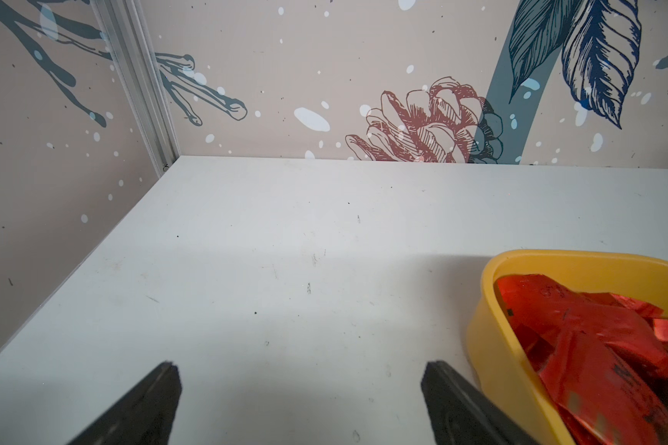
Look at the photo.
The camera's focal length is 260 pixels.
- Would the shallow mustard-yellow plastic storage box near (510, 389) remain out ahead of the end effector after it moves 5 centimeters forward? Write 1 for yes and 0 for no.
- 0
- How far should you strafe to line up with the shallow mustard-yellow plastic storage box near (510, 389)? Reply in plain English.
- The left-right offset of the shallow mustard-yellow plastic storage box near (510, 389) with respect to the end effector is 11.1 centimeters to the right.
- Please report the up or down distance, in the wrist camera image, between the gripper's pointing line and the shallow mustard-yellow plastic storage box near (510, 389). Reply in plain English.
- In the gripper frame, the vertical correction needed to align with the shallow mustard-yellow plastic storage box near (510, 389) is 4.8 centimeters down.
